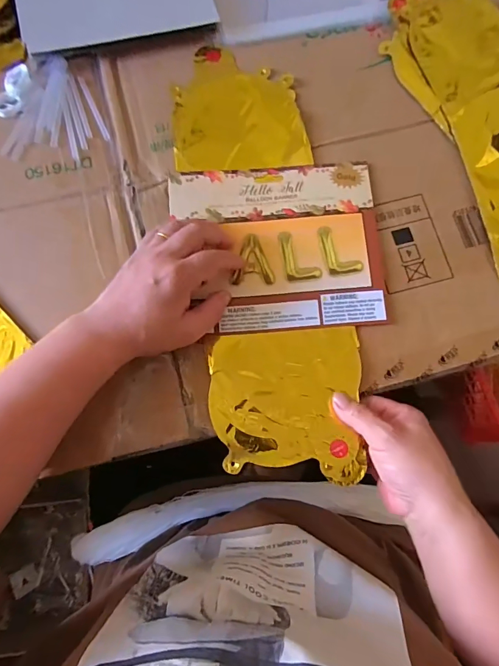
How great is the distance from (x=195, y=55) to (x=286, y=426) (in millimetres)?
402

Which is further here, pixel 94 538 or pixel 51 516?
pixel 51 516

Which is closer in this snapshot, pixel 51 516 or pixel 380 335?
pixel 380 335

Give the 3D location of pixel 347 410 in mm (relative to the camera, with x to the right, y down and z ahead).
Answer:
(80, 64, 319)

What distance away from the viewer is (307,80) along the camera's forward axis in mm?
434

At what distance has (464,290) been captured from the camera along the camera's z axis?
368 millimetres

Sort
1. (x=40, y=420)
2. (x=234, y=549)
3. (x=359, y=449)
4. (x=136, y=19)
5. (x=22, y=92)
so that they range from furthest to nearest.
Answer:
(x=136, y=19), (x=22, y=92), (x=234, y=549), (x=359, y=449), (x=40, y=420)

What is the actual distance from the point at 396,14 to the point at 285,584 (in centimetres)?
58.2

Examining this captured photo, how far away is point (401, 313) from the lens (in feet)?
1.185

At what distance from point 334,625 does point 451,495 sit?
0.413 ft

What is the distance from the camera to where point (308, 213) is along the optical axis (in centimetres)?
38.7

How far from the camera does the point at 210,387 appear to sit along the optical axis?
34.6 cm

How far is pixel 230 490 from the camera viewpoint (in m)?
0.479

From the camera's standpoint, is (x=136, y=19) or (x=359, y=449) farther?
(x=136, y=19)

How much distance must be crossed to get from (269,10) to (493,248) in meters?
0.502

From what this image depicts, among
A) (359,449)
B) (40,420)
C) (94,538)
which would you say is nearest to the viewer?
(40,420)

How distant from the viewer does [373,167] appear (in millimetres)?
403

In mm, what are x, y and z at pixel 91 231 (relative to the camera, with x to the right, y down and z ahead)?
(-147, -93, 386)

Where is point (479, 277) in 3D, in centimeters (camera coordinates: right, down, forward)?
(21.5, -5.1, 37.0)

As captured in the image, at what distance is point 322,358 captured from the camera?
35.1 cm

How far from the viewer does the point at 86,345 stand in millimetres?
298

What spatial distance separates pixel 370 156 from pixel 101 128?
0.271m

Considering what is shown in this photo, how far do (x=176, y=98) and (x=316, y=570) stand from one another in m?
0.471
